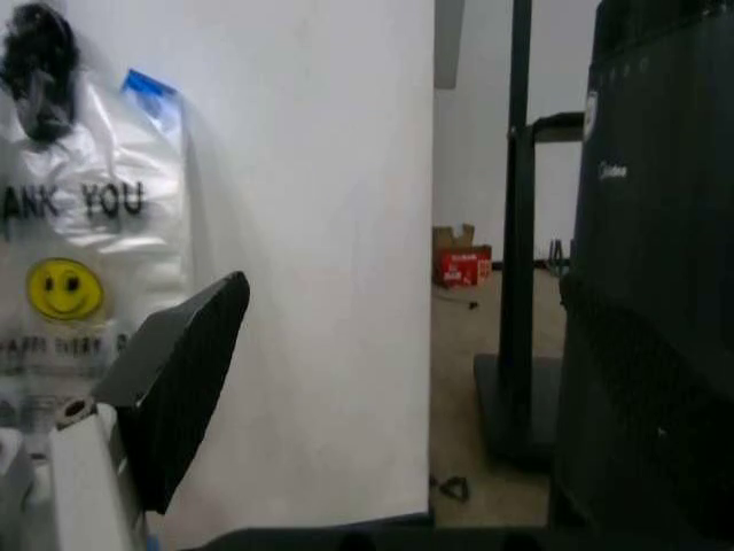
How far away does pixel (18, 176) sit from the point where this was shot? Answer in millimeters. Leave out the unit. 455
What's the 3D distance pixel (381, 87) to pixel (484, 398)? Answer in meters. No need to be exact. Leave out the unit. 0.66
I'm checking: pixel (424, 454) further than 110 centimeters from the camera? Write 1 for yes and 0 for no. 0
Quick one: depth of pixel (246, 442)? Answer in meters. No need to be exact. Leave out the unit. 0.57
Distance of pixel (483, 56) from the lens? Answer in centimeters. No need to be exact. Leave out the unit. 232
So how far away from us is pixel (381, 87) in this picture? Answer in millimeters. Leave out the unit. 541
